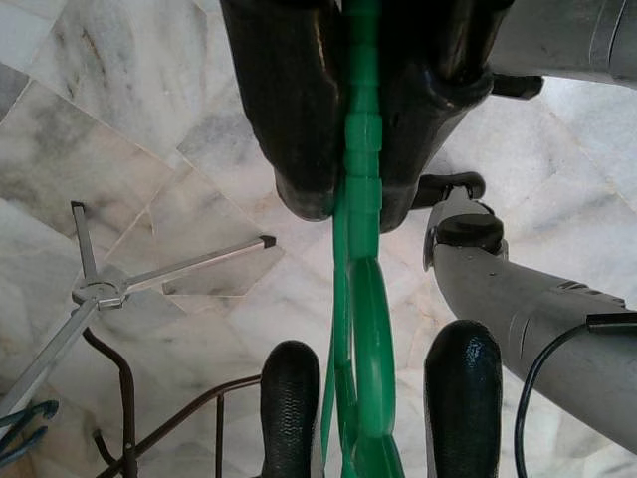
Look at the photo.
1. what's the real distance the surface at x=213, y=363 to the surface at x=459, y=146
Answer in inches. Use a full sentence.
The Euclidean distance from the surface at x=213, y=363 to the surface at x=459, y=146 measures 30.4 inches.
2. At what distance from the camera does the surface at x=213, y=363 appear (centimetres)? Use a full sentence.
The surface at x=213, y=363 appears at a camera distance of 101.3 centimetres.
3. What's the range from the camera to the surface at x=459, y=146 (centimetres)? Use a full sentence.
The surface at x=459, y=146 sits 73.9 centimetres from the camera.
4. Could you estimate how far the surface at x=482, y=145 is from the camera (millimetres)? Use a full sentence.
The surface at x=482, y=145 sits 736 millimetres from the camera.
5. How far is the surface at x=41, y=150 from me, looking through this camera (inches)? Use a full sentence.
Seen from the camera, the surface at x=41, y=150 lies at a depth of 32.5 inches.
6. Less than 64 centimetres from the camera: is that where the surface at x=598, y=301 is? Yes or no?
yes
